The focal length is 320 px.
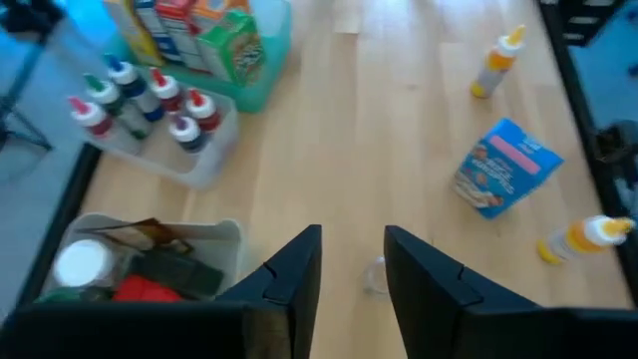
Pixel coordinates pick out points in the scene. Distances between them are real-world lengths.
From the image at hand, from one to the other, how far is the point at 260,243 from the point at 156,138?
0.24m

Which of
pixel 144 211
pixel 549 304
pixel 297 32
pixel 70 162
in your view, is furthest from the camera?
pixel 70 162

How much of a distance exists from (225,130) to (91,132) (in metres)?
0.17

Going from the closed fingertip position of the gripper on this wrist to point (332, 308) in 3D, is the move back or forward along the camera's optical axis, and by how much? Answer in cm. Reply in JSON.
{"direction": "forward", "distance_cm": 27.7}

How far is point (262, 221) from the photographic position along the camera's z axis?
1.423 ft

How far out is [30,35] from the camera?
1.81 m

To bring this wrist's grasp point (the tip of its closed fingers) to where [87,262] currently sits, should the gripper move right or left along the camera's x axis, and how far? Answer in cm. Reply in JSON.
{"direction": "left", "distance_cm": 23.5}

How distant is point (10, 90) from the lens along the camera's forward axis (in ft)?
5.39

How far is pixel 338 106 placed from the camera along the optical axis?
1.667 ft

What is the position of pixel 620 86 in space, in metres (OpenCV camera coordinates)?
(1.418, -0.459, 1.518)

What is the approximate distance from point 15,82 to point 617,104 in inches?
116.96

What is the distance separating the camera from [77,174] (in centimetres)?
45.3

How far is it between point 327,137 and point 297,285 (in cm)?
43.0

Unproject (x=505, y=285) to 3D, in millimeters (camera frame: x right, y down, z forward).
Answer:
(225, 126, 392)

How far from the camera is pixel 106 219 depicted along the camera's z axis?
368 millimetres

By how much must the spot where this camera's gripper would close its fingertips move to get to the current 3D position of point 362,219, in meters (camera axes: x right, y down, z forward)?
(0.044, 0.030, 0.322)

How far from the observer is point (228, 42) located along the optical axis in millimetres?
409

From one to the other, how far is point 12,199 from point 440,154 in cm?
176.3

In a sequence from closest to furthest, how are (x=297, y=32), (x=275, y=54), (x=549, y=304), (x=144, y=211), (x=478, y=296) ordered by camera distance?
(x=478, y=296), (x=549, y=304), (x=144, y=211), (x=275, y=54), (x=297, y=32)

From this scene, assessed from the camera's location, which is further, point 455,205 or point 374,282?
point 455,205

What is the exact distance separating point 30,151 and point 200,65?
4.927 feet

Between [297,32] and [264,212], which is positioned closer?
[264,212]

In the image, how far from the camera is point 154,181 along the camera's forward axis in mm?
462

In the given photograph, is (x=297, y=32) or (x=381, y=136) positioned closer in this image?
(x=381, y=136)

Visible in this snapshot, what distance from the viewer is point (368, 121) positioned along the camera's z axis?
1.624 feet

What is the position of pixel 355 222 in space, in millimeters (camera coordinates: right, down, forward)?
(44, 53, 429)

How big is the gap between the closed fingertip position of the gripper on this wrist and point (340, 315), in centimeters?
30.7
